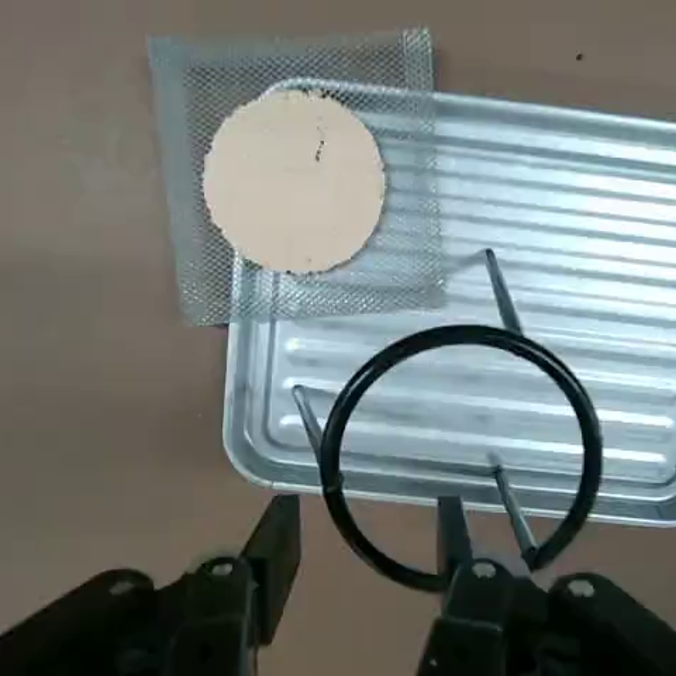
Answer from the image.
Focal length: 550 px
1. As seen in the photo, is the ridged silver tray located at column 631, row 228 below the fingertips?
No.
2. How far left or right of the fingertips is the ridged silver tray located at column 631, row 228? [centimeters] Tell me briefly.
About 12.2 centimeters right.
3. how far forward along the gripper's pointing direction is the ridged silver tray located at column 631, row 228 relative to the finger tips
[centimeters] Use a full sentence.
The ridged silver tray located at column 631, row 228 is 12.8 centimeters ahead.
